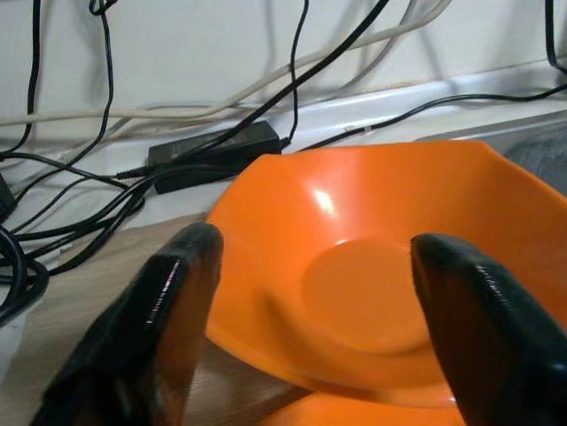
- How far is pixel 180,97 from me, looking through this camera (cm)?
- Approximately 37.0cm.
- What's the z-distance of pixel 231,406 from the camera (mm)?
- Approximately 168mm.
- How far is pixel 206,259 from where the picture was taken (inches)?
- Approximately 3.4in.
